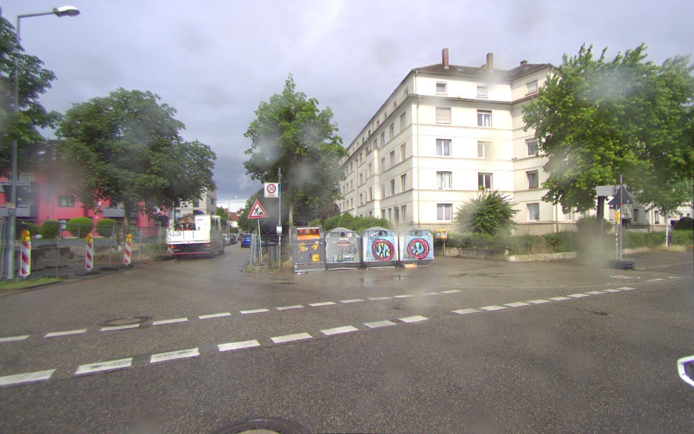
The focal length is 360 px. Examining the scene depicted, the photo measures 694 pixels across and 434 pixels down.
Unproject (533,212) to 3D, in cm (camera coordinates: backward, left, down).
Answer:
(-3411, -1765, -66)

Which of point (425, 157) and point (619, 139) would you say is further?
point (425, 157)

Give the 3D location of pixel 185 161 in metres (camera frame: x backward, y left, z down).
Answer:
(-23.36, 10.79, -3.63)

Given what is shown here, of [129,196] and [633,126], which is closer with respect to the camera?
[633,126]

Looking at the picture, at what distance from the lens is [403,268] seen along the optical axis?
1436 centimetres

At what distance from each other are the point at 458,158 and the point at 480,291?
1104 inches

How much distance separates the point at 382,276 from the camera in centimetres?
1440

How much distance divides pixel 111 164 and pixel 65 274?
9635 millimetres

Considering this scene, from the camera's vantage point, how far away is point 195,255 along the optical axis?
2322cm

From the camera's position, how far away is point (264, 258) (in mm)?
20176

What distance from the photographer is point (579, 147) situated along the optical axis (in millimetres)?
17600

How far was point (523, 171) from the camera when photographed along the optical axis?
34685 mm

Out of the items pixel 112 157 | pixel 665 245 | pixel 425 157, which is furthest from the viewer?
pixel 425 157

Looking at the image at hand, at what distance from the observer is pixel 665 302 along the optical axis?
674 cm

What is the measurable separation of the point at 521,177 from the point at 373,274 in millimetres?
26621

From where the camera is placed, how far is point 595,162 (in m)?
17.0

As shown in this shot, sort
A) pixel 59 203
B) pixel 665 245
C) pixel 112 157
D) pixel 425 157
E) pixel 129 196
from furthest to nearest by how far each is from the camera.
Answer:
1. pixel 59 203
2. pixel 425 157
3. pixel 665 245
4. pixel 112 157
5. pixel 129 196

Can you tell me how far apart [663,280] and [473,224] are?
1240 centimetres

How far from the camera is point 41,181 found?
43.9 meters

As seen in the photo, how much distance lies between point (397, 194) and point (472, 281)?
1091 inches

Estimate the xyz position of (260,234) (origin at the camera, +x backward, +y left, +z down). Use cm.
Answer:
(-2561, 638, 106)

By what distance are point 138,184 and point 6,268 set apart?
9034 mm

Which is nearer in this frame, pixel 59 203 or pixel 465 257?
pixel 465 257
